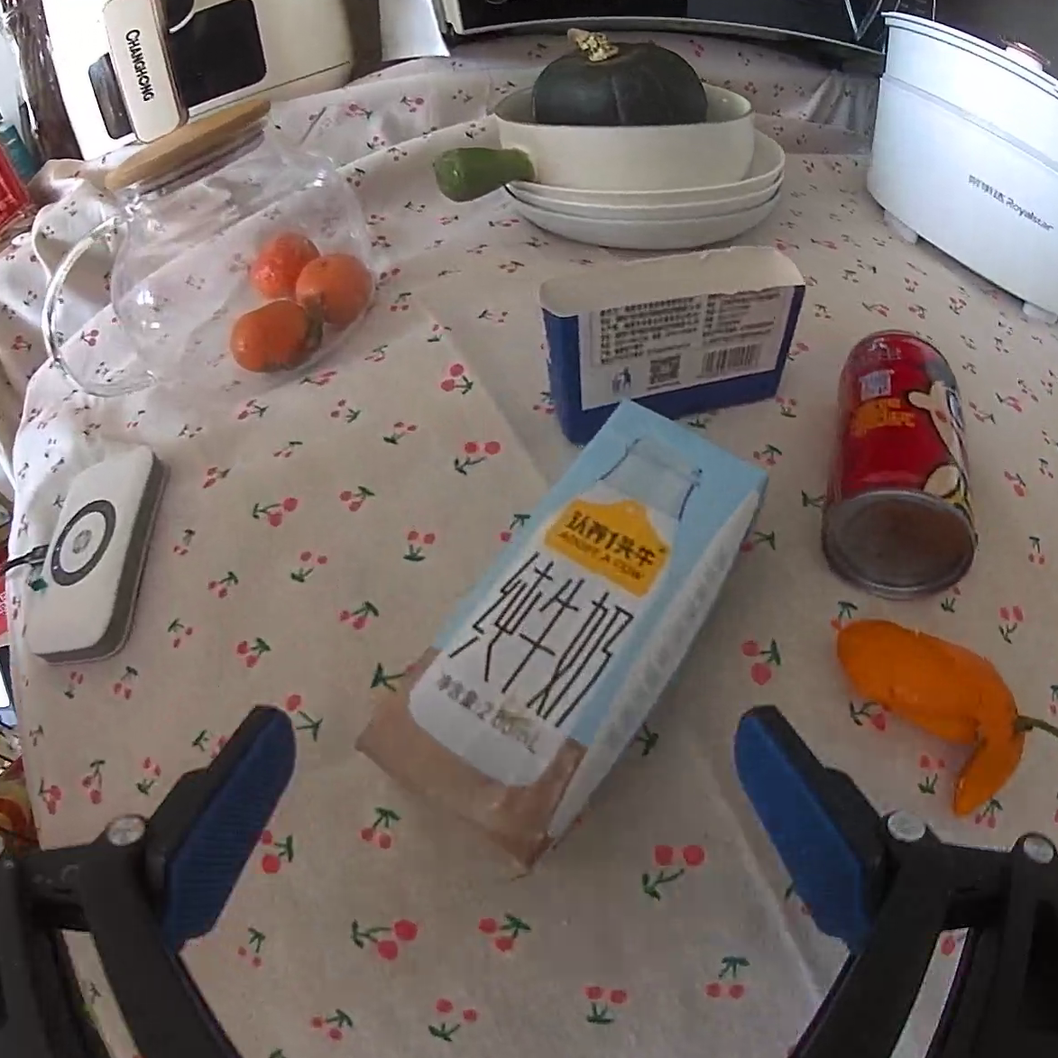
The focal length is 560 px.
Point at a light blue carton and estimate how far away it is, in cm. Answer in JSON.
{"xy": [554, 659], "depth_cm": 11.7}
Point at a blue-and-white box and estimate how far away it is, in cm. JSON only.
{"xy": [684, 333], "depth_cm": 16.2}
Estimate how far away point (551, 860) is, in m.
0.13
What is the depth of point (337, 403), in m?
0.22
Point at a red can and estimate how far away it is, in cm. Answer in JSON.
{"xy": [899, 533], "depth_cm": 13.2}
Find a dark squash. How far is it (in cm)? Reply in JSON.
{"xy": [599, 93], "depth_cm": 20.8}
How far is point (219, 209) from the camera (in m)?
0.18
